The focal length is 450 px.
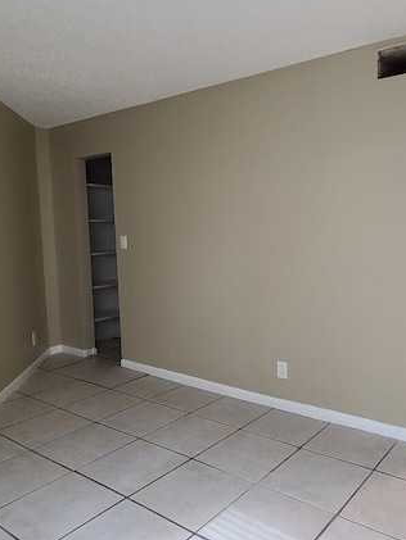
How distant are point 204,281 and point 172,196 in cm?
73

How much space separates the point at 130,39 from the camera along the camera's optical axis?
2.54 m

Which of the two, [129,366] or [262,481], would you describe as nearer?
[262,481]

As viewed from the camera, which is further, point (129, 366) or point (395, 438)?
point (129, 366)

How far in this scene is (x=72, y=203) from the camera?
450cm

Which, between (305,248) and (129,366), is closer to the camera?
(305,248)

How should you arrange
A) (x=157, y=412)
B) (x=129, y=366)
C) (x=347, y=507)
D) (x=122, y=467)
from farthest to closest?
(x=129, y=366)
(x=157, y=412)
(x=122, y=467)
(x=347, y=507)

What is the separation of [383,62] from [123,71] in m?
1.65

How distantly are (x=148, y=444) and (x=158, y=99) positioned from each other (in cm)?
255

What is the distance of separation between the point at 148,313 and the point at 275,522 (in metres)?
2.33

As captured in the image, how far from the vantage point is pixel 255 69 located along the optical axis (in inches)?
116

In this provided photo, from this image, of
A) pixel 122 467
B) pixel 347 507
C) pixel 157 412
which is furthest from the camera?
pixel 157 412

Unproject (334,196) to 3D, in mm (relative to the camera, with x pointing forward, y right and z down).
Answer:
(2710, 829, -456)

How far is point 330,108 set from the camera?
105 inches

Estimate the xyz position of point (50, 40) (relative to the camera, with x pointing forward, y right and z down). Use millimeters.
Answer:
(2597, -815, -1265)

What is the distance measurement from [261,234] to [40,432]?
194cm

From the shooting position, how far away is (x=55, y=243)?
470cm

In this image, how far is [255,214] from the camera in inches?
123

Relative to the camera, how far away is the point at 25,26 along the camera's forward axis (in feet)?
8.02

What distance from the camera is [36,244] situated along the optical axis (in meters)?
4.48

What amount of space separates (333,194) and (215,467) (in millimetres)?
1730

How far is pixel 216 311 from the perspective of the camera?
346 centimetres

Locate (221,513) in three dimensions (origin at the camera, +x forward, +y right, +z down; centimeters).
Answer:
(205, 10, 111)
